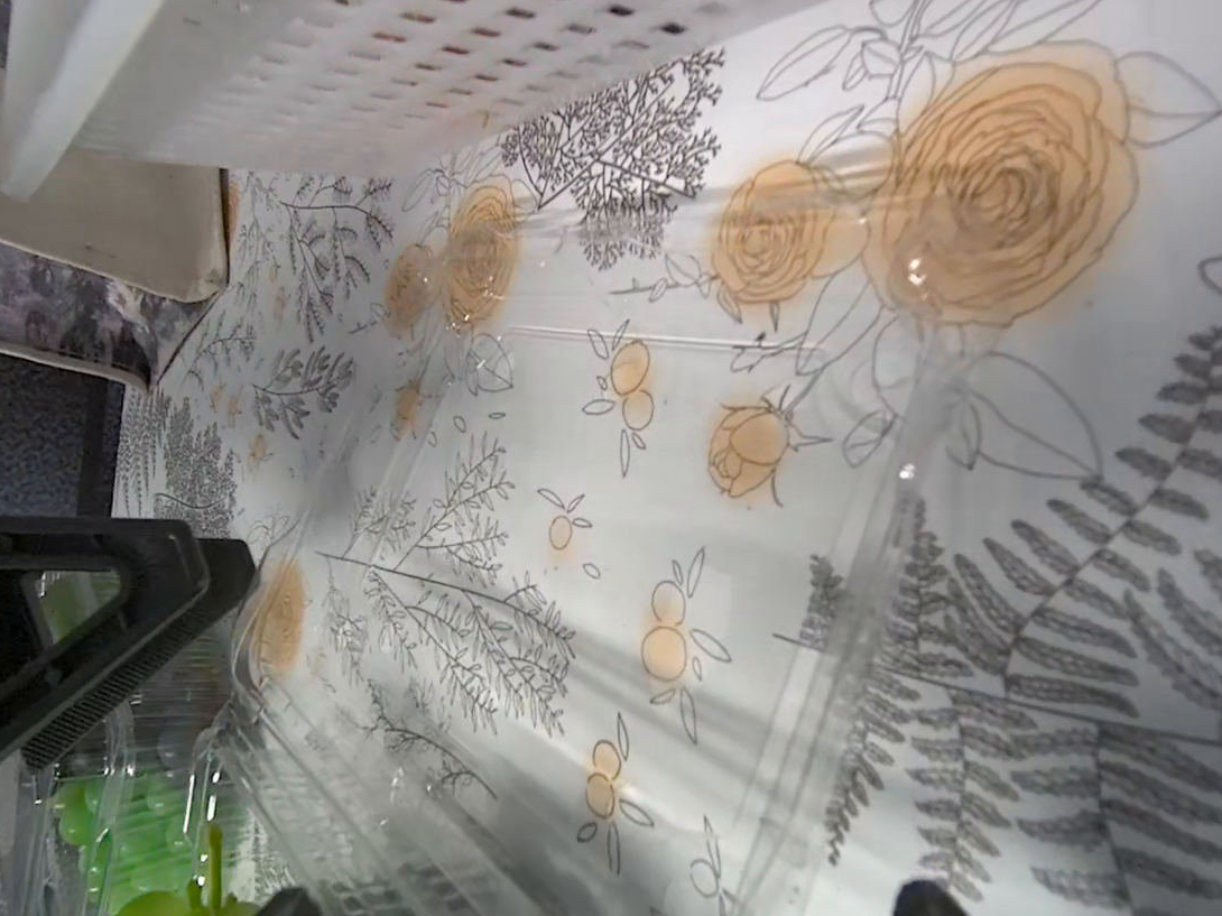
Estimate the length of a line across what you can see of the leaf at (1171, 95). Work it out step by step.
True span ≈ 1.1 cm
Edge pixels: (1165, 56), (1179, 137)
Span in pixels = √((1179 − 1165)² + (137 − 56)²) = 82 px
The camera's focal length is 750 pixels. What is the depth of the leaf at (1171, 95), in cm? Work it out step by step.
Distance from the camera = focal length × true span ÷ span in pixels = 750 × 1.1 ÷ 82 = 10.1 cm
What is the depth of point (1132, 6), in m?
0.106
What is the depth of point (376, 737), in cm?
25.0
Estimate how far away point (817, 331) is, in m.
0.139
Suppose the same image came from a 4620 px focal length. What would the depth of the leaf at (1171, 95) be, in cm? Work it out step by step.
Distance from the camera = focal length × true span ÷ span in pixels = 4620 × 1.1 ÷ 82 = 62.0 cm
